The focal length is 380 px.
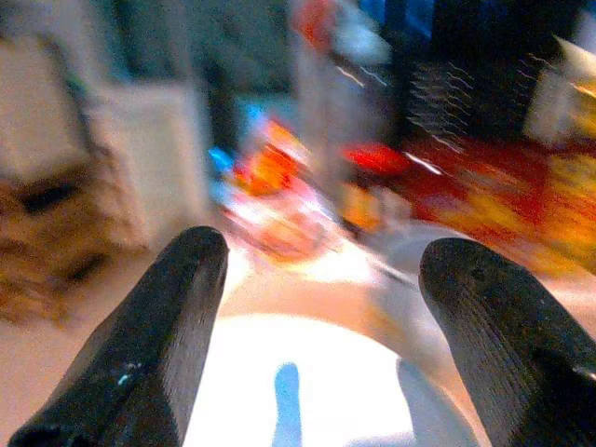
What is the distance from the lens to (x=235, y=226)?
1.308ft

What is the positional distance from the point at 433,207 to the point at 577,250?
134 millimetres

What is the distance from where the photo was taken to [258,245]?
400 mm

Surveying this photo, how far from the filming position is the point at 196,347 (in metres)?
0.07

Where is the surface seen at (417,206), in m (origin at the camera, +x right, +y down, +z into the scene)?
(0.118, -0.013, 0.371)

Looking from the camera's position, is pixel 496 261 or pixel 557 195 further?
pixel 557 195

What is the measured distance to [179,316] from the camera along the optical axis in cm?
6.5

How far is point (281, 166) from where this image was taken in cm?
38.1

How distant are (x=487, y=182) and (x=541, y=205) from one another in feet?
0.17

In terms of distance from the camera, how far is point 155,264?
78mm

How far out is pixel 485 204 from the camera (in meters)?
0.34

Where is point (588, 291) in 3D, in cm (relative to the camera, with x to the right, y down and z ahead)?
(26.9, 6.7, 34.8)

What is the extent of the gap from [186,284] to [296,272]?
33.0cm

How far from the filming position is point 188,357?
0.07 m

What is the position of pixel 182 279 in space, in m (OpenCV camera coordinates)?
(-0.022, 0.012, 0.072)

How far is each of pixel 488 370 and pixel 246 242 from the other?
0.34 m

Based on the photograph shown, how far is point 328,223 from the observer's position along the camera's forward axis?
40.5cm

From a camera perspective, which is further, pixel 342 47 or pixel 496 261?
pixel 342 47

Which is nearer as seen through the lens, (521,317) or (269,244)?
(521,317)

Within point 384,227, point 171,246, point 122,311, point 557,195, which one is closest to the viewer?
point 122,311

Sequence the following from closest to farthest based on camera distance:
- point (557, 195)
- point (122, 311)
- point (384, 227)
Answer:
point (122, 311)
point (557, 195)
point (384, 227)

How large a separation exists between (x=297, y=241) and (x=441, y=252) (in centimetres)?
30.8

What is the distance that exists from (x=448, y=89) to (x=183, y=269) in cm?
52.1
